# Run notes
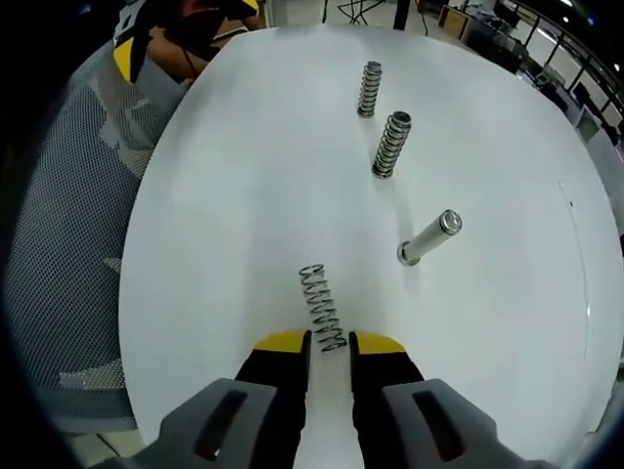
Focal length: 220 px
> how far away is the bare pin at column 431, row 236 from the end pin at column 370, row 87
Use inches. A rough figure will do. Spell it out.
Five inches
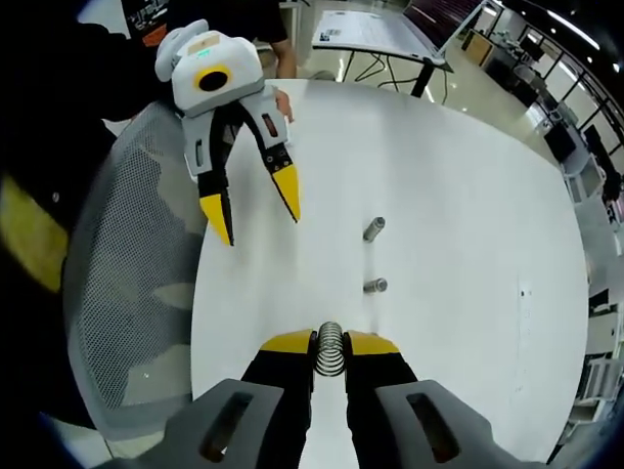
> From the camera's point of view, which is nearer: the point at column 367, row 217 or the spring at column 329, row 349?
The spring at column 329, row 349
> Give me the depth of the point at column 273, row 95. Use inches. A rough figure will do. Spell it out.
Seven inches
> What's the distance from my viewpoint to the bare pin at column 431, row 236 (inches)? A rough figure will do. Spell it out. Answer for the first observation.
Four inches
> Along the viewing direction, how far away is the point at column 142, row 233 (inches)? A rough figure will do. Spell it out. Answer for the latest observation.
Nine inches
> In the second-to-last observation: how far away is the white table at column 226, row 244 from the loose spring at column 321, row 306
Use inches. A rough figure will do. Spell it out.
Three inches
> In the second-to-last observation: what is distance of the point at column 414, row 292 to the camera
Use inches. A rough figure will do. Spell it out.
Five inches
